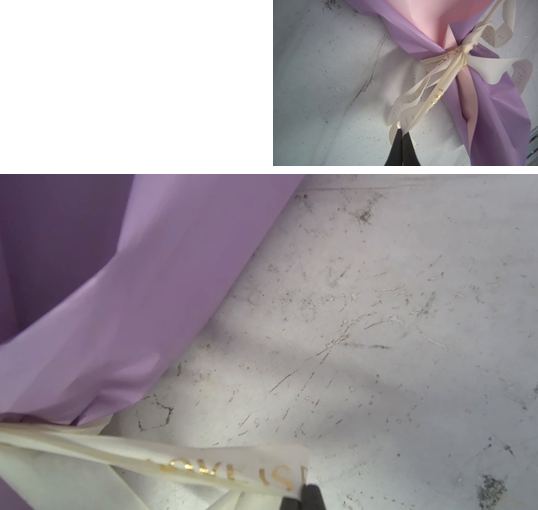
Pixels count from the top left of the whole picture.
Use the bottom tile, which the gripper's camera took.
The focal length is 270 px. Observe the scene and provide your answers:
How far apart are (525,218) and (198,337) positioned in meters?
0.24

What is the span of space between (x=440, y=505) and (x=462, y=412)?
5.5 cm

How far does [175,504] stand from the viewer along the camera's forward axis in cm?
16.7

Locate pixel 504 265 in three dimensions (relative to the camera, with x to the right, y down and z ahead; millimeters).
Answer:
(162, -50, 166)

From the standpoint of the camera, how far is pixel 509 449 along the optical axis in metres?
0.15

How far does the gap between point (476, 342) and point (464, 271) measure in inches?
1.82

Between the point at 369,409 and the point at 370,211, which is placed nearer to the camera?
the point at 369,409

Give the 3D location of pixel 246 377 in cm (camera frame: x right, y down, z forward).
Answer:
(-1.4, 2.2, 17.5)

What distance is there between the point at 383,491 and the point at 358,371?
7.0 cm

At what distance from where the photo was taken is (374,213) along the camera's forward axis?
183 mm

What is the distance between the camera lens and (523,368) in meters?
0.15

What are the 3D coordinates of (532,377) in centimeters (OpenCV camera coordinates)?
(17.0, 2.1, 15.3)

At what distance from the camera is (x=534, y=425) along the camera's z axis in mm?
148

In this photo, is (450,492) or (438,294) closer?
(450,492)

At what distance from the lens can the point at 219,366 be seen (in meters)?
0.18

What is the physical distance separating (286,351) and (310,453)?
0.203 feet

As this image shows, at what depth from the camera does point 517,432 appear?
14.9 centimetres

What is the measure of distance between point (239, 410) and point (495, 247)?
203 mm

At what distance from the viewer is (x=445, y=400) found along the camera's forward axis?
15.7 centimetres

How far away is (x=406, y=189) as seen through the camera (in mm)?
183

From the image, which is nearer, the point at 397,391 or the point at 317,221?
the point at 397,391
